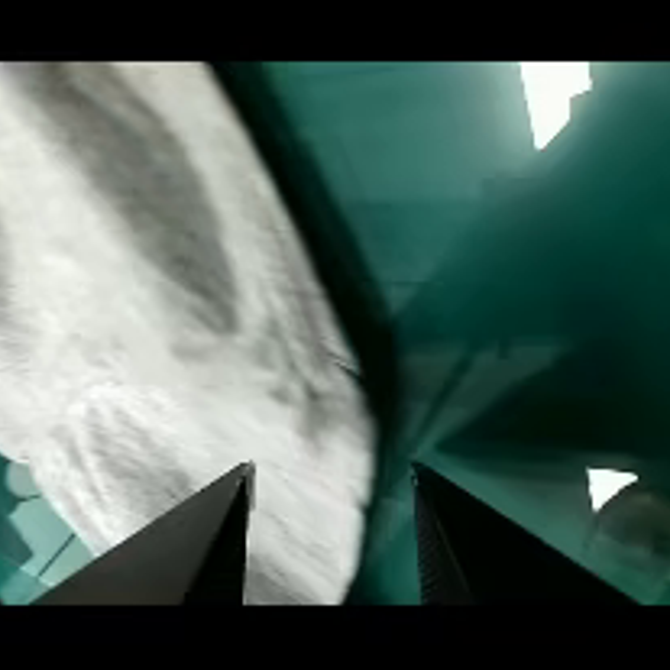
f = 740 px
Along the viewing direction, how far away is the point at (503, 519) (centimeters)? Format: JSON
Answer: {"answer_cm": 13.2}
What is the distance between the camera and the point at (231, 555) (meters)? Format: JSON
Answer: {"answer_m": 0.143}
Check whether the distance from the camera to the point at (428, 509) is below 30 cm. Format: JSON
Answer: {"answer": true}
